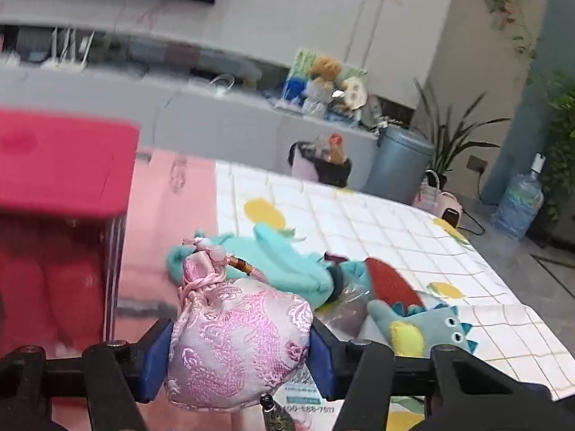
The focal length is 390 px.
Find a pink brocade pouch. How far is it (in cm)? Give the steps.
Position in the image: (241, 333)
Endpoints: (176, 320), (308, 341)
Apparent span = √((308 − 176)² + (341 − 320)²) = 134 px
Actual span ≈ 4.7 cm
Distance from the camera = focal length × actual span / apparent span = 390 × 4.7 / 134 = 13.7 cm
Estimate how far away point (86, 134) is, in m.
0.196
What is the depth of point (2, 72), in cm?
136.4
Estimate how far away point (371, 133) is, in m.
1.768
